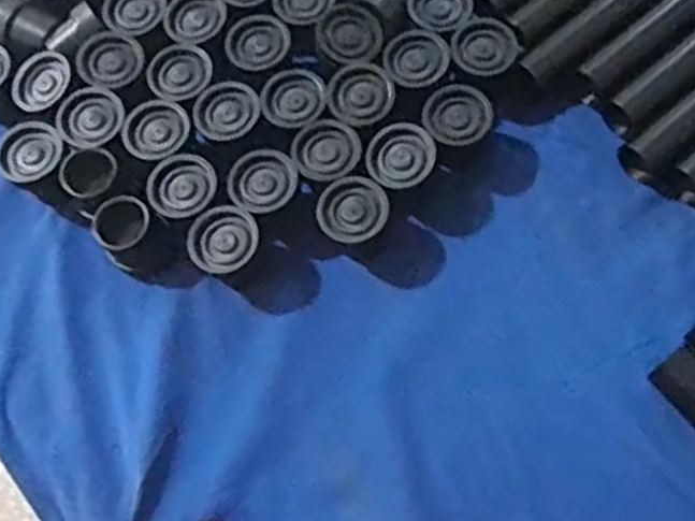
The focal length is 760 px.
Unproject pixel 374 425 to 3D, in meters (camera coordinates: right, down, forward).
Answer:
(0.014, 0.082, 0.372)

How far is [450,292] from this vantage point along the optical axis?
397mm

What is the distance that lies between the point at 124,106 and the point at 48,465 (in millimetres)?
191

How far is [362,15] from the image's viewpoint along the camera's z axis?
42.9 cm

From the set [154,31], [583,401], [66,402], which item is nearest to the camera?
[583,401]

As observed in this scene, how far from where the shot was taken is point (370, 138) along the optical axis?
1.310 feet

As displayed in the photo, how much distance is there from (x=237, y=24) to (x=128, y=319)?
174mm

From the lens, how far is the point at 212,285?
1.337 feet

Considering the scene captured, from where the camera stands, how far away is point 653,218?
0.391 meters

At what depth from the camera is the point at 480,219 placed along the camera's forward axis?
40.8cm

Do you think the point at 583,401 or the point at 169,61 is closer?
the point at 583,401

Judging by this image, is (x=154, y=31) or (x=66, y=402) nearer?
(x=66, y=402)

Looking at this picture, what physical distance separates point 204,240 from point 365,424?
0.400 feet

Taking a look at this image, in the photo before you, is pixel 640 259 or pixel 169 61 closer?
pixel 640 259

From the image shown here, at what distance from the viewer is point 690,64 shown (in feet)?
1.325

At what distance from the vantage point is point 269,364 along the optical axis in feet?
1.279

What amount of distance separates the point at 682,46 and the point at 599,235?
0.117m

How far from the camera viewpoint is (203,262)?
1.264 ft

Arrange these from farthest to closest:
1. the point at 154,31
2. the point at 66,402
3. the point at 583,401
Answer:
the point at 154,31 → the point at 66,402 → the point at 583,401

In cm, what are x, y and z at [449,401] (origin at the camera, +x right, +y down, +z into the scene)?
(5.1, 7.0, 37.4)

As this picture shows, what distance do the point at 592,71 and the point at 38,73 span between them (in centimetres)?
30.5

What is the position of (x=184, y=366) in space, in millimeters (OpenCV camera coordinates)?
(-81, 54, 391)

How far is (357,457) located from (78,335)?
6.32 inches
